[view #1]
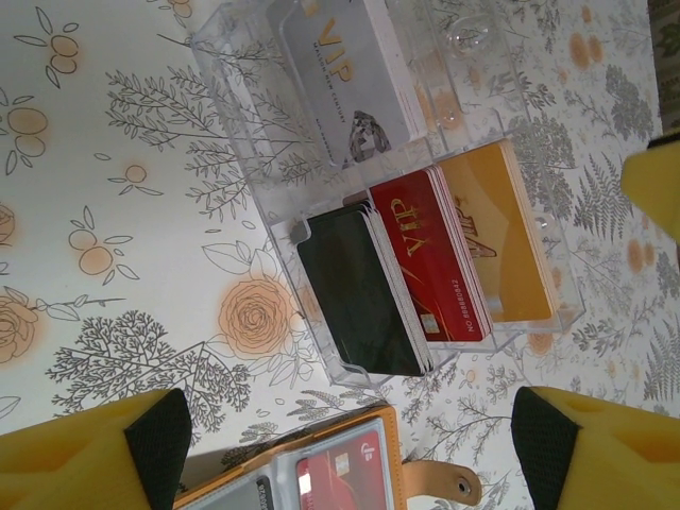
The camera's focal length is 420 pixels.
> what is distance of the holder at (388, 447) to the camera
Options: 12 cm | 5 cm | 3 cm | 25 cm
25 cm
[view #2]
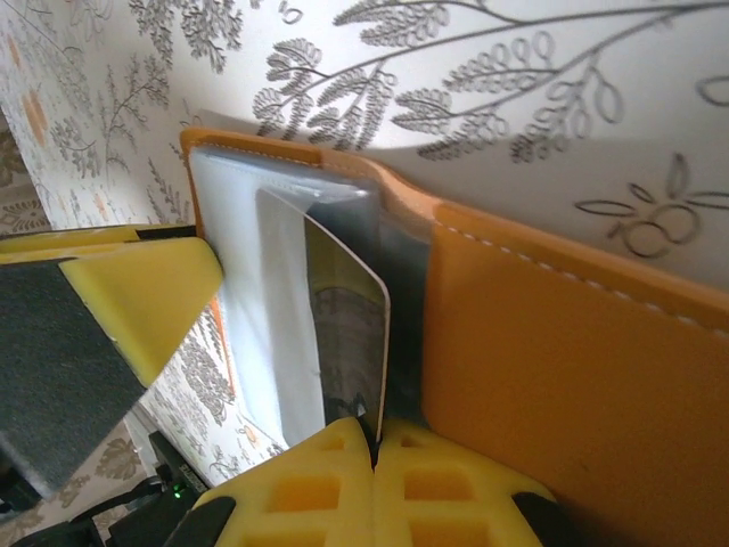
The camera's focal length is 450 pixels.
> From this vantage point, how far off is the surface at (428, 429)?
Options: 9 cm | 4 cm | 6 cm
9 cm
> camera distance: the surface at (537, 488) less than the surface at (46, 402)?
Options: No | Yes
Yes
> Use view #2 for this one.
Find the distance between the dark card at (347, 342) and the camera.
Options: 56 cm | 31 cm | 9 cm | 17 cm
9 cm
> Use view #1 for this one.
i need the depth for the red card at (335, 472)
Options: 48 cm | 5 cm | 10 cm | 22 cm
22 cm
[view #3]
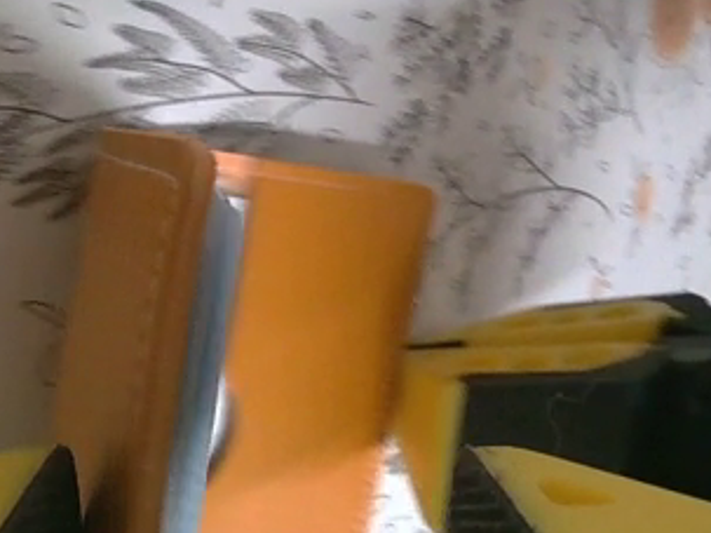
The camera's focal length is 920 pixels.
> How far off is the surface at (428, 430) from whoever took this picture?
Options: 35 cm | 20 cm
20 cm
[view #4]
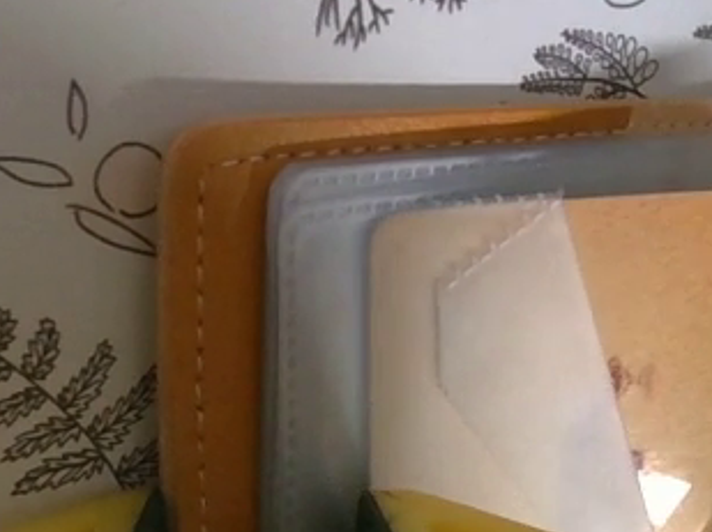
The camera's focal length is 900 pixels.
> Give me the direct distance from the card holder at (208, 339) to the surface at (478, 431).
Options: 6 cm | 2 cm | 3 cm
3 cm
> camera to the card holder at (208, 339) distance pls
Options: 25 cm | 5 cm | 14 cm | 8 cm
8 cm
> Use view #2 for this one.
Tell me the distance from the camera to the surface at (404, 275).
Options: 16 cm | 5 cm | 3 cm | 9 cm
9 cm
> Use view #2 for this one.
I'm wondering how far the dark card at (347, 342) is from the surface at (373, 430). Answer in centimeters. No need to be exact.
2 cm.
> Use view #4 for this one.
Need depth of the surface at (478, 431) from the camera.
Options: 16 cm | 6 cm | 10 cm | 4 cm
10 cm
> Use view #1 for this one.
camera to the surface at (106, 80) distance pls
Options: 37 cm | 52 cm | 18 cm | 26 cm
18 cm
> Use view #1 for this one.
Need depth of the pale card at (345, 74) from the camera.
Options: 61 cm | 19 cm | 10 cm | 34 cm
19 cm
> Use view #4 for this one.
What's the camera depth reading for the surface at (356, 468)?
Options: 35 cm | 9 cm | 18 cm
9 cm
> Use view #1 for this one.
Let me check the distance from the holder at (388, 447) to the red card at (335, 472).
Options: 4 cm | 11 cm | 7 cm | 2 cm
4 cm
